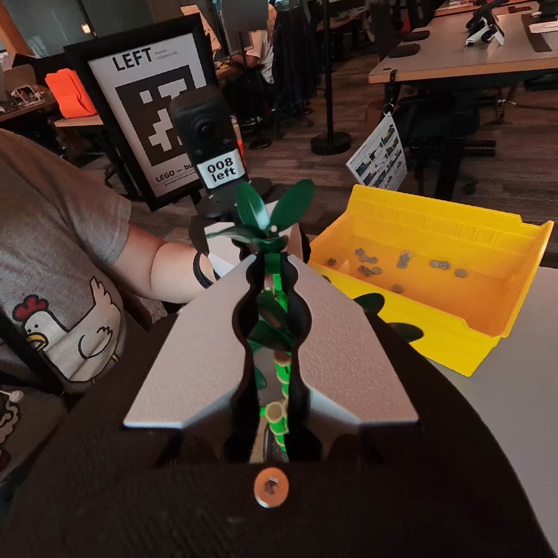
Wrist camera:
Q: Ranking pixel (222, 128) and pixel (342, 185) by distance from the camera, which comes out farther?
A: It's pixel (342, 185).
Q: Ranking pixel (281, 157) and pixel (327, 273) by distance from the camera, which comes out farther?
A: It's pixel (281, 157).
Q: Ranking pixel (486, 78) and pixel (237, 462) by distance from the camera, which comes out farther?
A: It's pixel (486, 78).
Q: Guess how far pixel (108, 145) is from the lens.
A: Approximately 234.2 cm.
Q: So how far is pixel (327, 273) from pixel (237, 462)?
A: About 24.0 cm.
